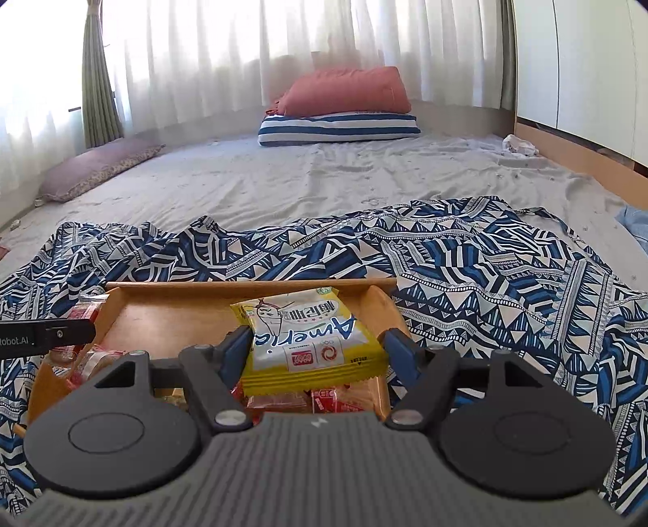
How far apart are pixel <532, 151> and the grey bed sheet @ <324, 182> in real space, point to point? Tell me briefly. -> Somewhere around 86.1 centimetres.
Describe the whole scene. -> A gripper is in front of a brown tray of packaged items, with a yellow packet between its fingers. The tray rests on a blue and white patterned cloth spread over a bed with a pale grey sheet. Pillows lie farther back, near windows with sheer white curtains, and pale cabinets stand on the right.
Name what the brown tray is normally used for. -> Holding and carrying items
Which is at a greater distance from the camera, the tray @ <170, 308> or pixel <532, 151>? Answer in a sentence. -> My answer is pixel <532, 151>.
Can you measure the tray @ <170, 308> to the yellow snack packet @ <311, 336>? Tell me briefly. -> About 25.5 centimetres.
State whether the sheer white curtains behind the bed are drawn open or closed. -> Drawn closed
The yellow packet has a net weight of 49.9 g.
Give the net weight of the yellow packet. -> 49.9 g
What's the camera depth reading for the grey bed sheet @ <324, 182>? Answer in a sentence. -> It's roughly 68.7 centimetres from the lens.
